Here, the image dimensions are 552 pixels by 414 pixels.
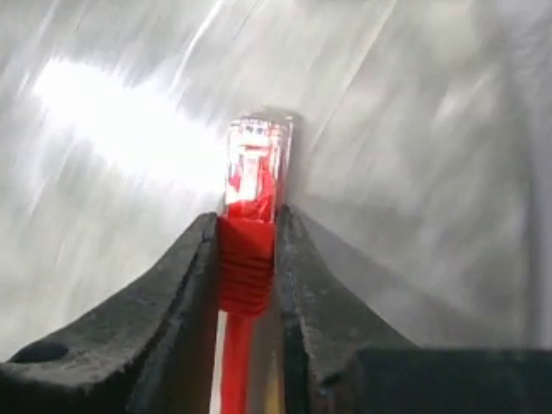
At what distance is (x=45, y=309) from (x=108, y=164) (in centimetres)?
4.1

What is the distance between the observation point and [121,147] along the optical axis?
0.157 m

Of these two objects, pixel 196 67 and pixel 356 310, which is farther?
pixel 196 67

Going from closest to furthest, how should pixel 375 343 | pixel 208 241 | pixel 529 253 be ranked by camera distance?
pixel 375 343 < pixel 208 241 < pixel 529 253

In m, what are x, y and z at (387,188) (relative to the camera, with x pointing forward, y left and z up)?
(0.149, -0.025, 0.004)

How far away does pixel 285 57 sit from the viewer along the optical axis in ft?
0.480

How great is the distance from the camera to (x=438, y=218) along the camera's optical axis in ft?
0.489

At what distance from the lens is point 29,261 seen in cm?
16.7

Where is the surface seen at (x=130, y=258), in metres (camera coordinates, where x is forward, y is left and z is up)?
(0.162, 0.035, -0.012)

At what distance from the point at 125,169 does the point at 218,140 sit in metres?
0.024

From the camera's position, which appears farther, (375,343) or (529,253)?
(529,253)

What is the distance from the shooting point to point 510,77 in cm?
14.0

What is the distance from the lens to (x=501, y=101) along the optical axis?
141 mm

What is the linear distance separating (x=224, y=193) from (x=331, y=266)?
0.098 ft

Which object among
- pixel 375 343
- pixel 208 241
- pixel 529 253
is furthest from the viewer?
pixel 529 253

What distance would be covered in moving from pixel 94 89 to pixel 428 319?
93mm

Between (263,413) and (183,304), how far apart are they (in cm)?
8.0

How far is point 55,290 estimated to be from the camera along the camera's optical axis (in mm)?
167

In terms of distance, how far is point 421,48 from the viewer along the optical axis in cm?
14.1

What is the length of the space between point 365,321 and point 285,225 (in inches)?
1.89

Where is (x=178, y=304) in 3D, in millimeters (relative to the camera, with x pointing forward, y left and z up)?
(95, 14, -13)

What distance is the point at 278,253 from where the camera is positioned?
0.413 feet

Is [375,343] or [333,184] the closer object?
[375,343]
